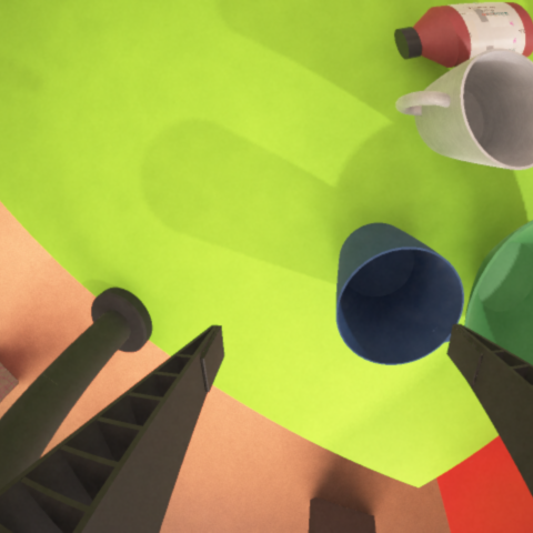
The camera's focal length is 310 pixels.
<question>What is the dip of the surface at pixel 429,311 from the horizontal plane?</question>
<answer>86°</answer>
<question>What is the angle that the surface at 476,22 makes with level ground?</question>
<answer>3°</answer>
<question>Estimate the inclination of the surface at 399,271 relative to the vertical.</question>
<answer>90°</answer>
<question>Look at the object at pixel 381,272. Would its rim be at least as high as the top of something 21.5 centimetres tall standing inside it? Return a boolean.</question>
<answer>false</answer>
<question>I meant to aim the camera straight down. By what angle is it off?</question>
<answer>23°</answer>
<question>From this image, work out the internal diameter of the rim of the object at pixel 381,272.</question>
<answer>9.6 centimetres</answer>
